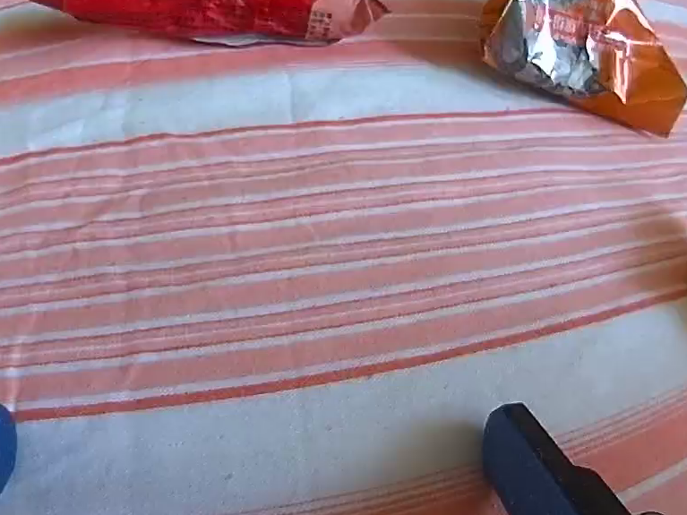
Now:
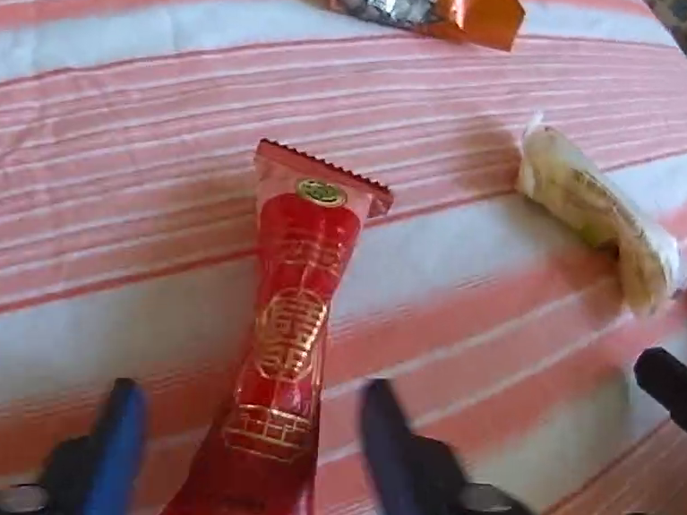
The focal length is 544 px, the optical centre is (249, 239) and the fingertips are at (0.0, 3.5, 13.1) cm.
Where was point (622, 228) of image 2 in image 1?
out of view
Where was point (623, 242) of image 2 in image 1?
out of view
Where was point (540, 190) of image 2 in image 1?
out of view
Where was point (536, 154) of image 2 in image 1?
out of view
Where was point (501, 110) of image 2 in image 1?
[670, 194]
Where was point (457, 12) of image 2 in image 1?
[620, 83]
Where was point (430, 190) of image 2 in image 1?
[599, 292]
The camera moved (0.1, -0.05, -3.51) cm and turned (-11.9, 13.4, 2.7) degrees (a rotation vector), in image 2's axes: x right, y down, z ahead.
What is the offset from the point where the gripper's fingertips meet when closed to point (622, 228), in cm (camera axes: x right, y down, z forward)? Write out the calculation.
Match in image 1: out of view, so can't triangulate
Depth by eye ≈ 15.6 cm
Right of the camera ≈ 12.9 cm
Down from the camera ≈ -0.4 cm
Offset = (right, down, depth) − fingertips = (12.9, -0.4, 15.6) − (0.0, 3.5, 13.1) = (12.9, -3.9, 2.5) cm
Would closing now pinch that exact spot? no
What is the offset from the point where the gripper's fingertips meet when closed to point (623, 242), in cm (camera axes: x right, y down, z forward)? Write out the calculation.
Match in image 1: out of view, so can't triangulate
Depth by eye ≈ 15.9 cm
Right of the camera ≈ 13.2 cm
Down from the camera ≈ 0.1 cm
Offset = (right, down, depth) − fingertips = (13.2, 0.1, 15.9) − (0.0, 3.5, 13.1) = (13.2, -3.4, 2.8) cm
Would closing now pinch that exact spot? no
